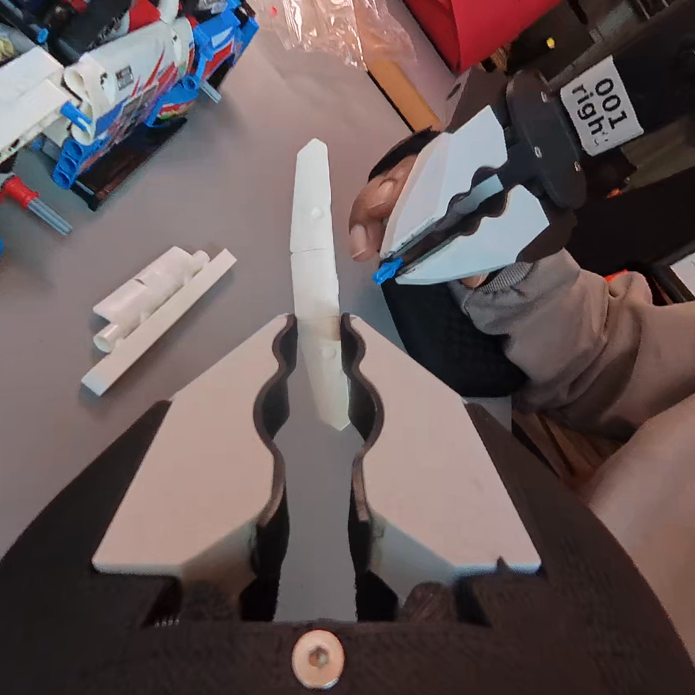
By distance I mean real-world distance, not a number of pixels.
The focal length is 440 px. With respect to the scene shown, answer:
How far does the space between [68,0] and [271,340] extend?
0.14 metres

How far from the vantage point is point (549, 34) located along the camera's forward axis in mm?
4475

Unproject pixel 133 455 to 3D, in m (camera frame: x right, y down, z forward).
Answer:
(-0.040, 0.020, 0.079)

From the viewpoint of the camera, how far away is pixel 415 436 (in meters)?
0.09

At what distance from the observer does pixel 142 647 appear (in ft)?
0.16

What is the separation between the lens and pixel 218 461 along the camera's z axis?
0.08 metres

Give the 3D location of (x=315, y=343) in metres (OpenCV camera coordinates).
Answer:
(-0.012, -0.001, 0.149)

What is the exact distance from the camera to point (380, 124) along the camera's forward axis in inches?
20.33

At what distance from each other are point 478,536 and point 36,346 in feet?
0.48

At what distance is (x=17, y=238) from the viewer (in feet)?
0.49

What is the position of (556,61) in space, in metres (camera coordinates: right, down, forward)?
(2.144, -2.982, 4.840)

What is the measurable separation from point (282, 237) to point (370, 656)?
249mm

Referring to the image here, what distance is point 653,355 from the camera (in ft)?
1.21

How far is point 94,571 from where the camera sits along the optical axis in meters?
0.06

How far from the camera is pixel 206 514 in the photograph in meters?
0.07
